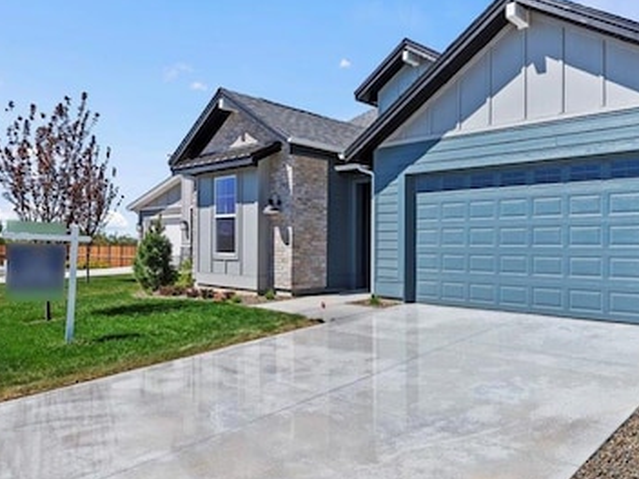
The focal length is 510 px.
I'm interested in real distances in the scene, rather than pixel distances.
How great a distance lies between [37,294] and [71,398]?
2706 millimetres

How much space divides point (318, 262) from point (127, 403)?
786cm

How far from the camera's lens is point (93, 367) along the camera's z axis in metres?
6.40

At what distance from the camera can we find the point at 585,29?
24.9 feet

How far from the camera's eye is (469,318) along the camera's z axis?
844 cm

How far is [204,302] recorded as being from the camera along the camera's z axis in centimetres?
1170

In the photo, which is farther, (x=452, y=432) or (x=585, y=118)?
(x=585, y=118)

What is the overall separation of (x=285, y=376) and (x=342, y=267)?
25.4 feet

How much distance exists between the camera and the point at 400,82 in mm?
14180

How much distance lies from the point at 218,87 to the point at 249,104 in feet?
3.54

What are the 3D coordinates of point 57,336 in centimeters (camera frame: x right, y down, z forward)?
(-363, 139, 815)

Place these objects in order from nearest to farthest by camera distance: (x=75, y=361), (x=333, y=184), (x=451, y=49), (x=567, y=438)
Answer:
(x=567, y=438) → (x=75, y=361) → (x=451, y=49) → (x=333, y=184)

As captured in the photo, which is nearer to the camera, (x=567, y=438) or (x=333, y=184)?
(x=567, y=438)

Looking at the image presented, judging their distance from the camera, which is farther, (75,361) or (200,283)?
(200,283)

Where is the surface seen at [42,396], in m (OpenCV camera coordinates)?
(-2.59, 1.51, 5.52)

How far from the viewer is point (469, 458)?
3.36 m

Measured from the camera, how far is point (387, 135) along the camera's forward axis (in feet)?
35.2

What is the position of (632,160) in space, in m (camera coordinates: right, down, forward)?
(4.87, -1.24, 7.24)

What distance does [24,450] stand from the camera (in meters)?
4.21

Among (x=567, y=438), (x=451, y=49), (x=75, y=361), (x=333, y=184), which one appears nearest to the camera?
(x=567, y=438)

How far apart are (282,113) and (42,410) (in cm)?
989

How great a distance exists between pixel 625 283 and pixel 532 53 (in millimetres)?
4206

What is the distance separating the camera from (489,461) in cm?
327
